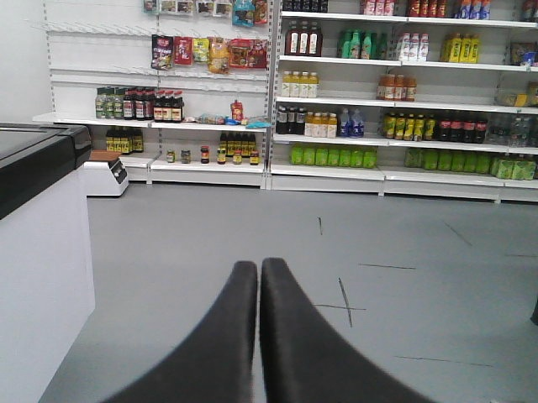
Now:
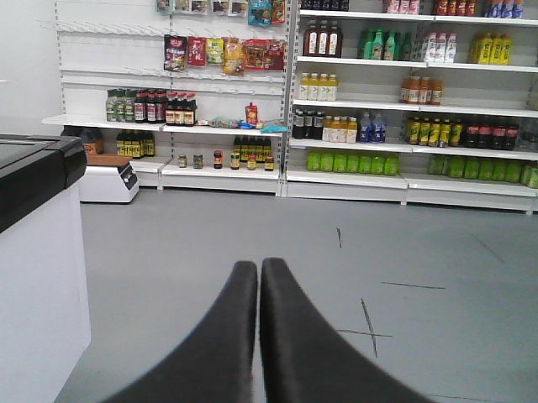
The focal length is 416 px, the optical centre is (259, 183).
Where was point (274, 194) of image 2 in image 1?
[259, 187]
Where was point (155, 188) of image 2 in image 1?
[145, 182]
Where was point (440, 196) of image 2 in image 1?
[415, 186]
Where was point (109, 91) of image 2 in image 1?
[98, 89]
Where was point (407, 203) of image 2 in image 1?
[384, 194]
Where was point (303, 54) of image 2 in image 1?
[285, 53]
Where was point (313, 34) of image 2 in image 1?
[295, 34]
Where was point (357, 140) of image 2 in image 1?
[337, 135]
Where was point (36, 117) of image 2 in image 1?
[26, 114]
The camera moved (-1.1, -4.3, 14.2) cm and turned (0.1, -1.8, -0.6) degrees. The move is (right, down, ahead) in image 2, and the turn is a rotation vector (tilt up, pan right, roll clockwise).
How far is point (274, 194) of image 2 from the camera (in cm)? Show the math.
Match in image 1: (259, 187)
Lens distortion: small
Corrected for the turn = (259, 187) rotated by (-0.1, 1.8, 0.6) degrees = (272, 188)
Disparity in y = 188 - 194 = -6 px, too small to triangulate
Depth ~ 304.0 cm
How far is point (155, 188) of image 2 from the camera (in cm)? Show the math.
Match in image 1: (145, 182)
Lens distortion: small
Corrected for the turn = (145, 182) rotated by (-0.1, 1.8, 0.6) degrees = (159, 182)
Disparity in y = 182 - 188 = -6 px, too small to triangulate
Depth ~ 307.3 cm
